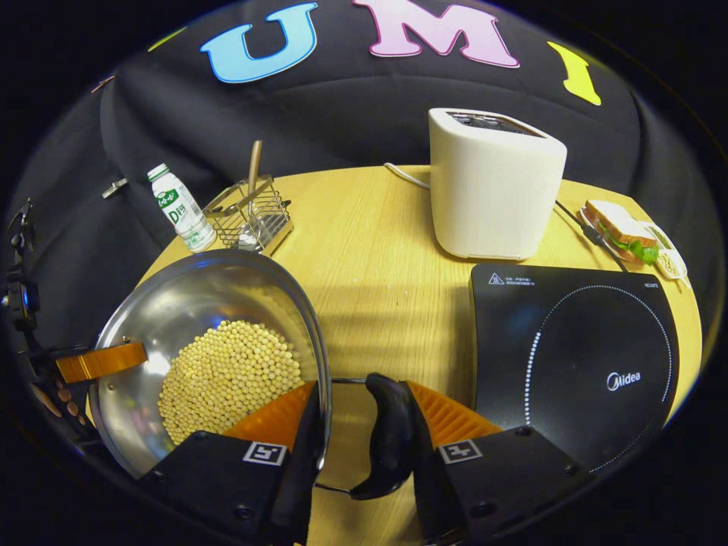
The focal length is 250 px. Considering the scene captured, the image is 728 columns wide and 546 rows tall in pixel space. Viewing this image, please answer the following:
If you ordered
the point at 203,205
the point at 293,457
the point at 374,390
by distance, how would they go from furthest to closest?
the point at 203,205
the point at 374,390
the point at 293,457

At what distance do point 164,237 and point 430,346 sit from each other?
976 mm

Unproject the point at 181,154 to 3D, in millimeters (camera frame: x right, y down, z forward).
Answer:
(-565, -428, 505)

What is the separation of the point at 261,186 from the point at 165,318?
21.9cm

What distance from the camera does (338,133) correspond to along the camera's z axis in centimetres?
54.1

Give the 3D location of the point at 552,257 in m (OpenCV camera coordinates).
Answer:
(0.248, -0.025, 0.249)

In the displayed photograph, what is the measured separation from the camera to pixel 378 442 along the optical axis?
0.082 m

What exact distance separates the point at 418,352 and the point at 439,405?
10.0cm

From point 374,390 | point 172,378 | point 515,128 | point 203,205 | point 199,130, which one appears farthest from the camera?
point 203,205

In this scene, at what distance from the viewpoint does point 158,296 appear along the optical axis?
185 mm

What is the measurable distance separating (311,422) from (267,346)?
12.2 centimetres

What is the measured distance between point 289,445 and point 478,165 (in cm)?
24.4

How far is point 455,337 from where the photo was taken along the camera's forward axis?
202 millimetres

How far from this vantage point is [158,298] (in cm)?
18.5

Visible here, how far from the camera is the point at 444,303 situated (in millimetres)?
231

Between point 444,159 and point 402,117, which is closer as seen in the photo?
point 444,159

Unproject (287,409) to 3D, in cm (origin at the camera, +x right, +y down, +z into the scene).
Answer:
(-3.8, 7.6, 9.8)

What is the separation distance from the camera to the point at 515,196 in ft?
0.605

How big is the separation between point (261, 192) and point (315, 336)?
0.250 meters

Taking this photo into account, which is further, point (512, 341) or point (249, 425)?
point (512, 341)

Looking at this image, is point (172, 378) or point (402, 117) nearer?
point (172, 378)

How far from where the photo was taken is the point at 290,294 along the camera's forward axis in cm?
15.5

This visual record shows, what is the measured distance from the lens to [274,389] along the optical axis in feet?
0.539
